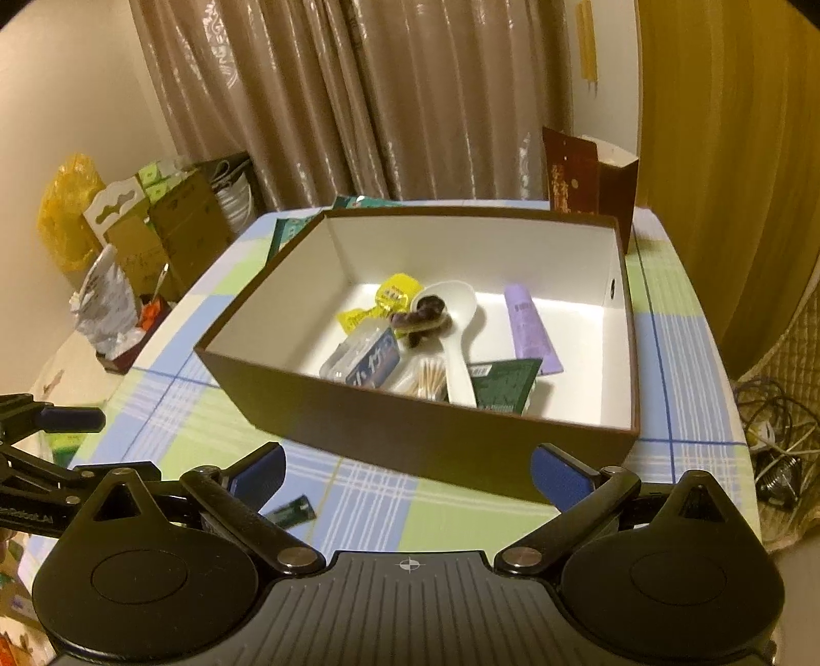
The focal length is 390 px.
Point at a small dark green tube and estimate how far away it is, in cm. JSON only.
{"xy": [291, 512], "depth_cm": 29.3}
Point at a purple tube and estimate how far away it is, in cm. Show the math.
Location: (528, 328)
Opposite edges: (512, 339), (544, 325)
Apparent size = √((544 - 512)² + (339 - 325)²) = 35 px
Physical size ≈ 3.6 cm
Depth = focal length × physical size / apparent size = 390 × 3.6 / 35 = 40.1 cm
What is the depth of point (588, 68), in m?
0.649
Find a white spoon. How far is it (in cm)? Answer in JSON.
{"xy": [458, 353], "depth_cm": 35.5}
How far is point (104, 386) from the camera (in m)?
0.931
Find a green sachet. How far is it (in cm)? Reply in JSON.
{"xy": [505, 384], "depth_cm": 31.8}
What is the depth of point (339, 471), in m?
0.324
